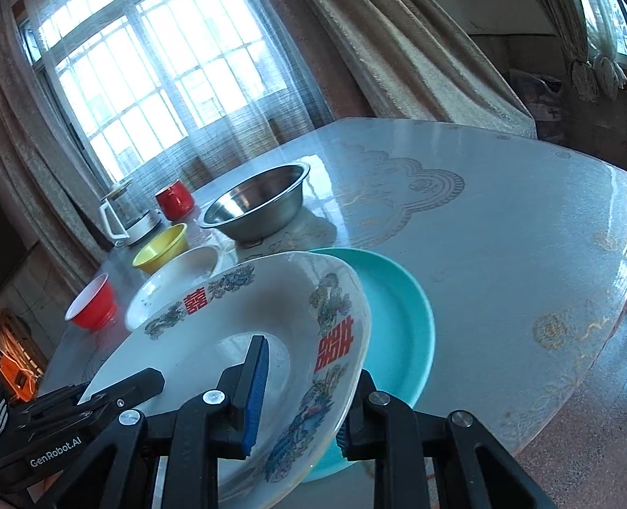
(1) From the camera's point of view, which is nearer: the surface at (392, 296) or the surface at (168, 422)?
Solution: The surface at (168, 422)
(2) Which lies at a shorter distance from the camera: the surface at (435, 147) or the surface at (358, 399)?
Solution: The surface at (358, 399)
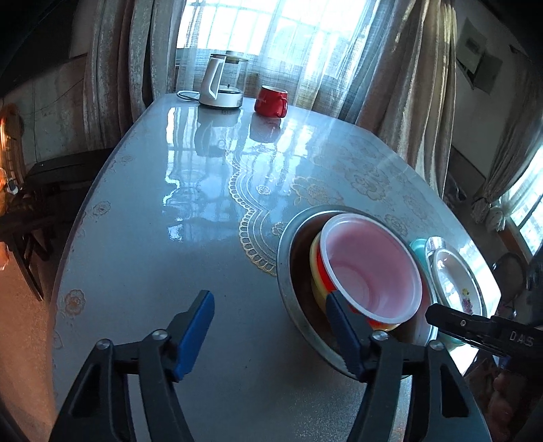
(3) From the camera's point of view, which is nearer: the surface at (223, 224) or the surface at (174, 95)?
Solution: The surface at (223, 224)
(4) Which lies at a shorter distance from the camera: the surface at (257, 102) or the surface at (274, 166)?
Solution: The surface at (274, 166)
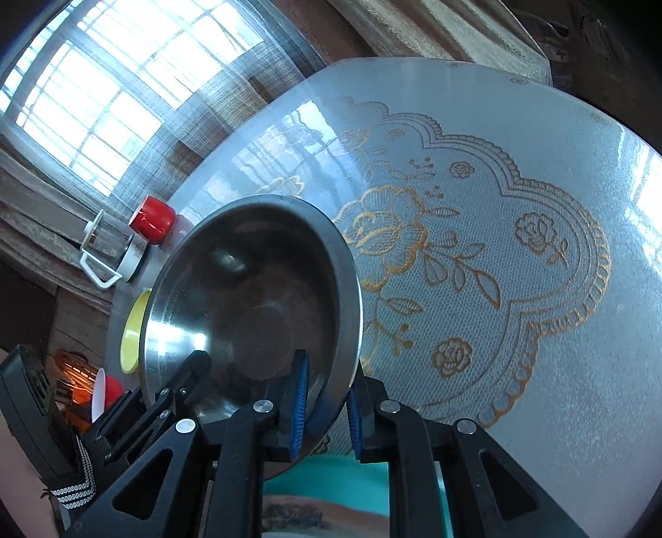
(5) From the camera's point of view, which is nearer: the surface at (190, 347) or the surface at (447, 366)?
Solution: The surface at (447, 366)
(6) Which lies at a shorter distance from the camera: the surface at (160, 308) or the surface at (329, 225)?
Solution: The surface at (329, 225)
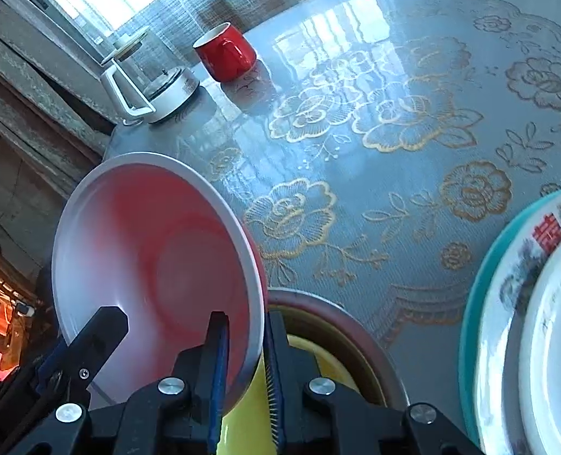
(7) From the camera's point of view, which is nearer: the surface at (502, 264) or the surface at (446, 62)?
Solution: The surface at (502, 264)
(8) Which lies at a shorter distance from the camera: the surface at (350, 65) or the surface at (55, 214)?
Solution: The surface at (350, 65)
